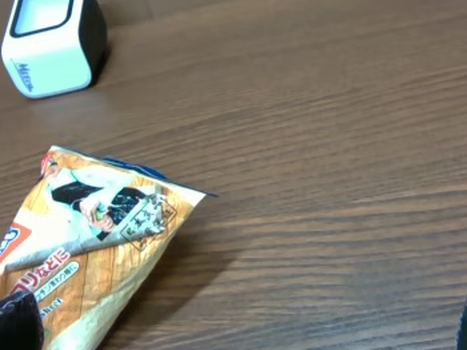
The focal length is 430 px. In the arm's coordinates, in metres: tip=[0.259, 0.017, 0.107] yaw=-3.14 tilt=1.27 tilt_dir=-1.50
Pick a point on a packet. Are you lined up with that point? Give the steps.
Packet: pixel (104, 211)
Spot straight below the gripper: below the picture
Offset right in the picture ≈ -0.087 m
Offset up in the picture ≈ 0.094 m
Picture right, in the arm's axes = (cos(yaw), sin(yaw)) = (cos(-3.14), sin(-3.14)) = (-1.000, -0.002)
Picture up, in the arm's axes = (-sin(yaw), cos(yaw)) = (0.002, -1.000)
Move = offset right × picture right + offset up × picture up = -0.087 × (-1.000, -0.002) + 0.094 × (0.002, -1.000) = (0.087, -0.094) m
New position = tip + move = (0.259, 0.017) + (0.087, -0.094) = (0.346, -0.077) m
Distance to move = √(0.087² + (-0.094)²) = 0.128 m
Lined up (within 0.02 m)? 0.128 ≥ 0.02, so no
